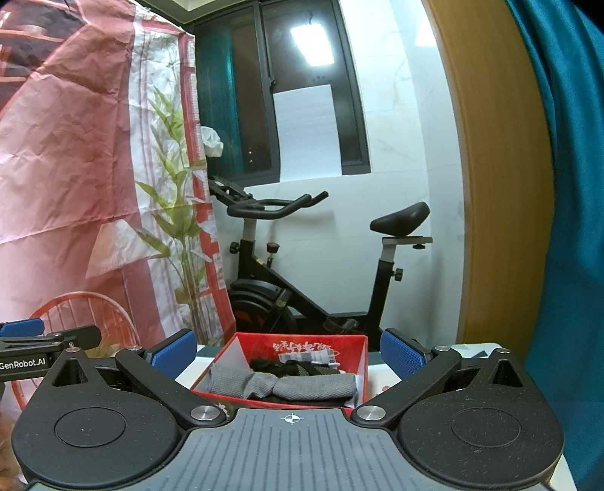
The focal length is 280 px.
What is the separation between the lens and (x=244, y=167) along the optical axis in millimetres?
1571

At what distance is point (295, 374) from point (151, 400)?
0.513 meters

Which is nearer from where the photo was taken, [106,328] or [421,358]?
[421,358]

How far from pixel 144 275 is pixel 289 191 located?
0.854 metres

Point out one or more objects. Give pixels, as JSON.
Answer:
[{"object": "teal curtain", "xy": [566, 189]}]

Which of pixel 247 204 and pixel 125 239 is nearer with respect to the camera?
pixel 125 239

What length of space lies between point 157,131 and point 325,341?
0.772m

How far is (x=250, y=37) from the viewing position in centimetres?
131.9

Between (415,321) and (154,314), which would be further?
(415,321)

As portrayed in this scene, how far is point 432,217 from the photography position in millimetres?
1148

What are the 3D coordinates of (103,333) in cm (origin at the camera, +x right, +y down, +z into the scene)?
(-44.6, 16.9, 55.1)

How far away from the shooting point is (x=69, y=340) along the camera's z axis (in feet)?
0.496

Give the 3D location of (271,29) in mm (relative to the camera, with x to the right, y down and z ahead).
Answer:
(-107, -1396, 1252)

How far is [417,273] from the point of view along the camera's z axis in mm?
1288

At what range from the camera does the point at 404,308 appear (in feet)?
4.435

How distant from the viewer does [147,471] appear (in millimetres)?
38

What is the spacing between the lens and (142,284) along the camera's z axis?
699 mm

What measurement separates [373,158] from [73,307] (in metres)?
1.266
